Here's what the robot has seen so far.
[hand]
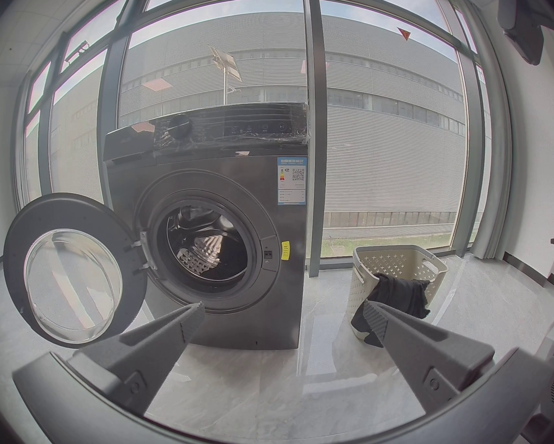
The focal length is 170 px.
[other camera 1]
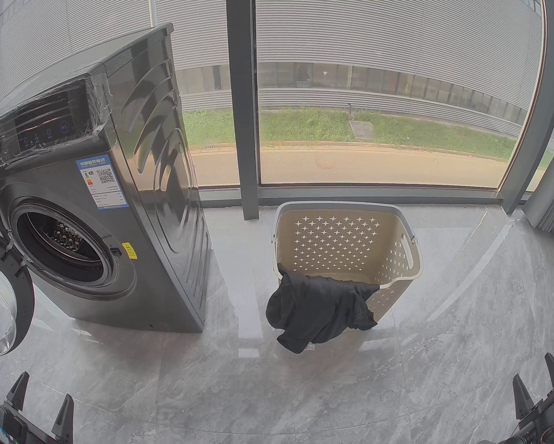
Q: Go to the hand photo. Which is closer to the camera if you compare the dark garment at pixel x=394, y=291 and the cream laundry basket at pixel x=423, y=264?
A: dark garment
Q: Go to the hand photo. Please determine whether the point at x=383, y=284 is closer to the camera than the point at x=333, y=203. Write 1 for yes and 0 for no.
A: 1
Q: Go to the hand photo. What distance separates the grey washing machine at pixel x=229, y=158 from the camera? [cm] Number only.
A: 36.5
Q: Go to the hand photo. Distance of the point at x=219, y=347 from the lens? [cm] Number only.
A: 59.8
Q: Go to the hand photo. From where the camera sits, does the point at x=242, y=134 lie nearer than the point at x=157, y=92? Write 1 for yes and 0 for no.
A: 1
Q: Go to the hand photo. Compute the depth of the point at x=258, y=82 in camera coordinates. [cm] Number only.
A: 82.7
